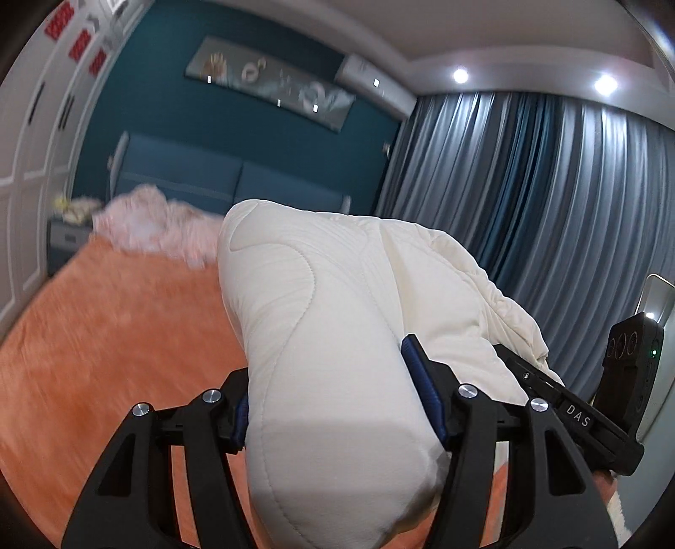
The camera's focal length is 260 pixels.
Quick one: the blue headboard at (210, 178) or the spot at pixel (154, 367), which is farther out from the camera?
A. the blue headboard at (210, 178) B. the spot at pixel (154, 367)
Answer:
A.
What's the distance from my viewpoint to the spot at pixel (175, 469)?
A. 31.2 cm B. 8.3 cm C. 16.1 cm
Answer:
A.
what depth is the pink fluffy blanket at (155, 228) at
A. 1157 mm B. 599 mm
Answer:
A.
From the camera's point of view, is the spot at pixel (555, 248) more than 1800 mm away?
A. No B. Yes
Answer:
A.
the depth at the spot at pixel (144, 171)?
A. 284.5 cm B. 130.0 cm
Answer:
B.
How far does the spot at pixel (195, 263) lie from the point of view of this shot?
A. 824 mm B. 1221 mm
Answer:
B.
